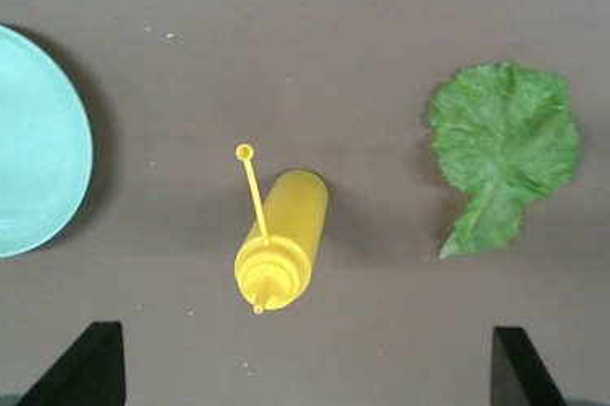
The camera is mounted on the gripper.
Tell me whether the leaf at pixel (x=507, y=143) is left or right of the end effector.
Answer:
Right.
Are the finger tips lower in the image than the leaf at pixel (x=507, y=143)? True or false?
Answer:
True.
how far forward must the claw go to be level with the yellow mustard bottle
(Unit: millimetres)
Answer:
215 millimetres.
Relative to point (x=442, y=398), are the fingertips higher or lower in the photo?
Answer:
Higher.
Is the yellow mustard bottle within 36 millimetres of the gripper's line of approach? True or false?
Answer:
False.
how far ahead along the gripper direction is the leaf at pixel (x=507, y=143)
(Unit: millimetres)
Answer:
328 millimetres.
